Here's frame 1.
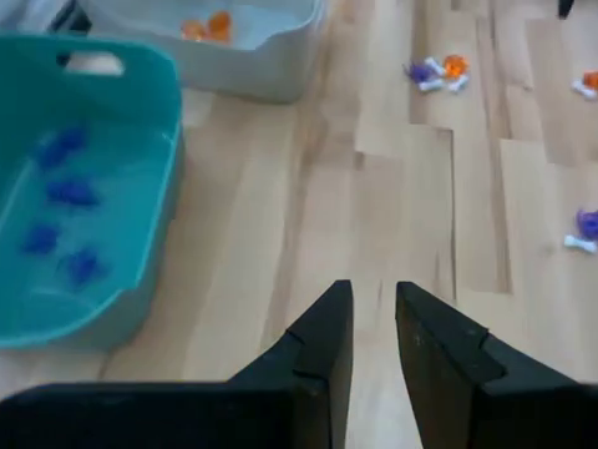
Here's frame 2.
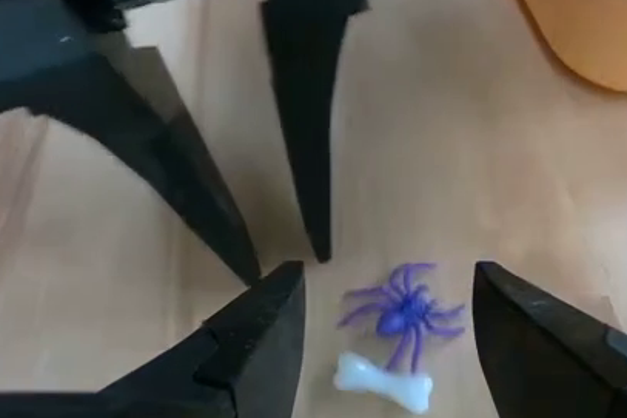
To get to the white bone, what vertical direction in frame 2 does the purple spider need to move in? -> Down
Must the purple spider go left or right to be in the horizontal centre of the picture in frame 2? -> Left
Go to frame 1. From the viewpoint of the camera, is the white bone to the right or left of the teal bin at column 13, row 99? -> Right
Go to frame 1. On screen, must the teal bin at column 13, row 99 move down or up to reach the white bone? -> Down
